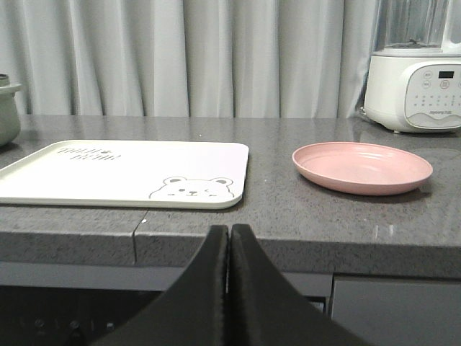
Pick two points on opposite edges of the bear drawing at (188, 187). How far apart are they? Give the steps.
Actual span ~ 9.5 cm
Opposite edges: (160, 187), (227, 187)
Span in the image = 227 - 160 = 67 px
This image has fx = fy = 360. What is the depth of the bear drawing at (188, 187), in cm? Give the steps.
Distance = focal length * actual span / span in the image = 360 * 9.5 / 67 = 51.0 cm
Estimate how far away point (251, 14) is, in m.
0.92
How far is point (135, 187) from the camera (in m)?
0.51
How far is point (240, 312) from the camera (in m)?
0.08
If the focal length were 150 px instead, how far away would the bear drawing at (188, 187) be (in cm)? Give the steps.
Distance = focal length * actual span / span in the image = 150 * 9.5 / 67 = 21.3 cm
